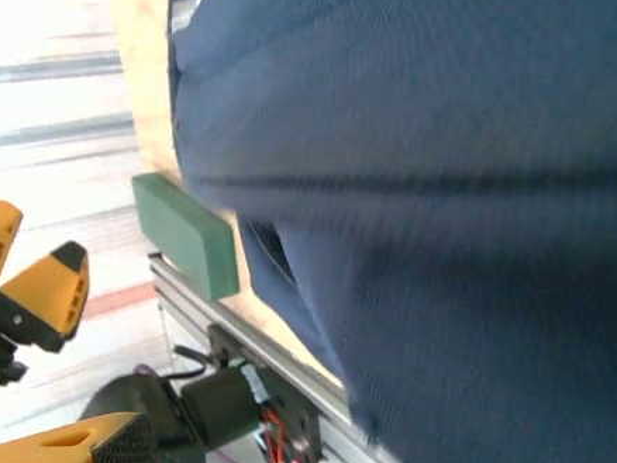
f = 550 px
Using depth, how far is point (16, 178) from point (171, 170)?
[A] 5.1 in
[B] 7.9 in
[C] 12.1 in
B
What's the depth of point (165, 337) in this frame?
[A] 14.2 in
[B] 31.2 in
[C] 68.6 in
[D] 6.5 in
B
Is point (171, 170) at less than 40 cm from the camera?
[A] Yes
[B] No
B
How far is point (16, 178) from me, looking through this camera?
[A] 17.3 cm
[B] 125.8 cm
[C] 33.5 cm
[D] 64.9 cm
D
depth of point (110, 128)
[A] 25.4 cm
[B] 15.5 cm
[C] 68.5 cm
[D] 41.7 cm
C
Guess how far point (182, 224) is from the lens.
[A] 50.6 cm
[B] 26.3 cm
A
